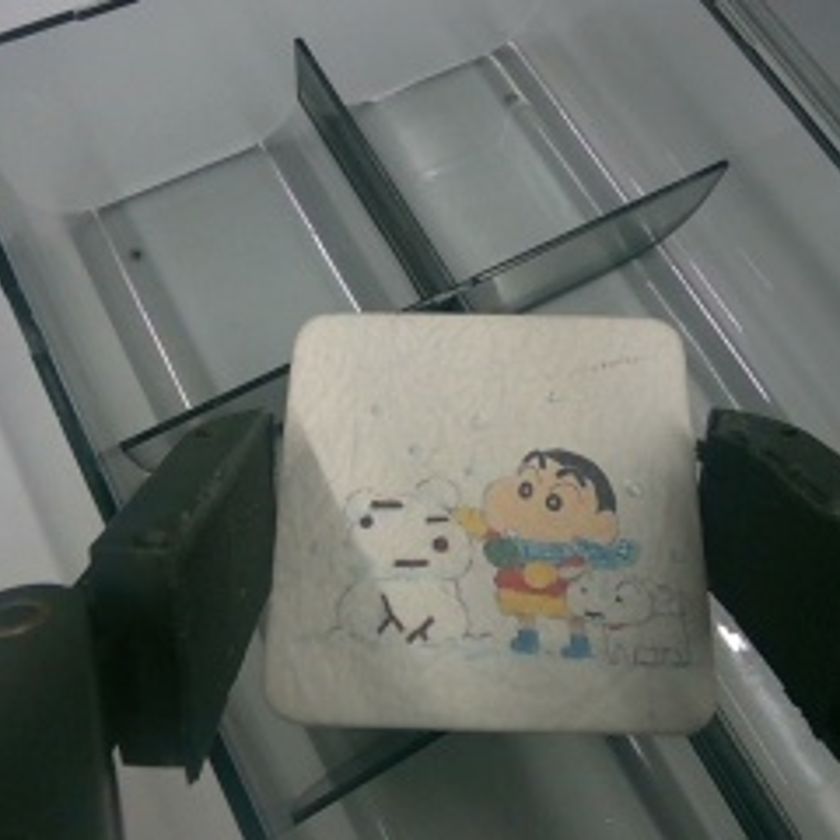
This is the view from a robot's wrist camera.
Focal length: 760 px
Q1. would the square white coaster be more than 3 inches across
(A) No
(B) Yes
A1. (A) No

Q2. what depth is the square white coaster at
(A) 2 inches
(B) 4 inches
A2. (B) 4 inches

